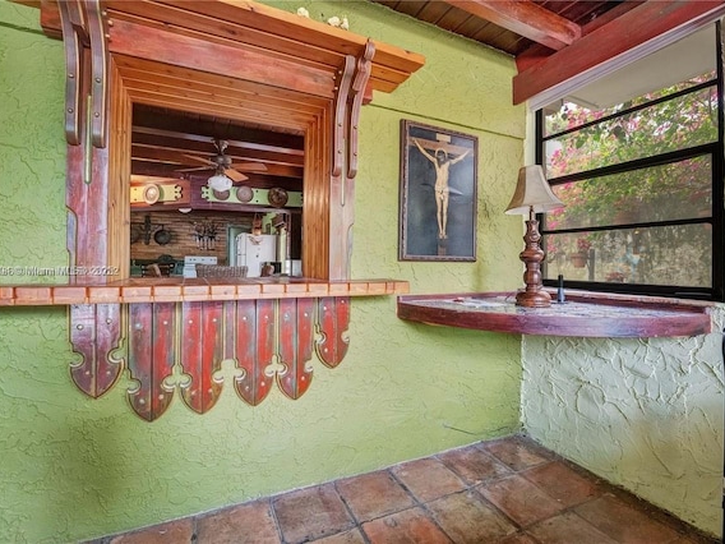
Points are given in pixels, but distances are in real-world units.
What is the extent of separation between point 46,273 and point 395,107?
164 centimetres

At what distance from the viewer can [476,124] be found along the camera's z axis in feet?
6.57

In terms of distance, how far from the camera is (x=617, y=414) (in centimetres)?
169

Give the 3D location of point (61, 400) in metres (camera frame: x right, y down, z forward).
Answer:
(-1.10, 0.47, 1.28)

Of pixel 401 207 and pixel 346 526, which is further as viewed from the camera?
pixel 401 207

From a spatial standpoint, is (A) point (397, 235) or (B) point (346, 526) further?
(A) point (397, 235)

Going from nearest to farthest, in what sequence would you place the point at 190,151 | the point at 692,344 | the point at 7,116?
1. the point at 7,116
2. the point at 692,344
3. the point at 190,151

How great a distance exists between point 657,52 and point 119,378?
9.01ft

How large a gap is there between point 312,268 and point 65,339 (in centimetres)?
99

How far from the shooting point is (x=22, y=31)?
48.2 inches

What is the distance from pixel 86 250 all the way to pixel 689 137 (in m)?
2.55

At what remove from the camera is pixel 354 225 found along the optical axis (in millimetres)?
1705

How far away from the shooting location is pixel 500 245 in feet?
6.93

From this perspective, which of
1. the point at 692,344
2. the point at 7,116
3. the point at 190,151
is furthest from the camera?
the point at 190,151

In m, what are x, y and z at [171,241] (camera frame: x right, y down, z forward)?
(-3.47, -0.55, 6.34)

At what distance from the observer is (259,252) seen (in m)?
6.08

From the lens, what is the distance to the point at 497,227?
82.5 inches

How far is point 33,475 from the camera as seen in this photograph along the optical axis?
1.26 m

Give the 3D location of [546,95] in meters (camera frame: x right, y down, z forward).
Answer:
(1.08, -1.04, 2.03)

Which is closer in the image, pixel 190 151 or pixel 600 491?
pixel 600 491

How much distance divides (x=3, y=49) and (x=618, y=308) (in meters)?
2.65

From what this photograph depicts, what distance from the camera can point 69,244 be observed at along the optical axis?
1.26 metres

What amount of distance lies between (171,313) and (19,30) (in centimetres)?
112
